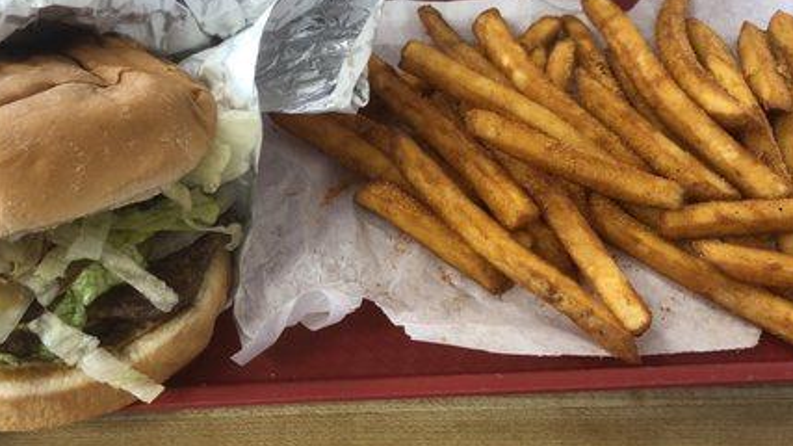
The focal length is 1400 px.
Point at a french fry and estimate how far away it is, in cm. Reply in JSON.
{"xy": [511, 253], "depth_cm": 39.2}
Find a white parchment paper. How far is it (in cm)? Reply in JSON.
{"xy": [424, 290], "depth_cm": 40.8}
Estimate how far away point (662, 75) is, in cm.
42.2
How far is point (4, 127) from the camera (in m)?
0.342
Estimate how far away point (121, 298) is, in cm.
36.8
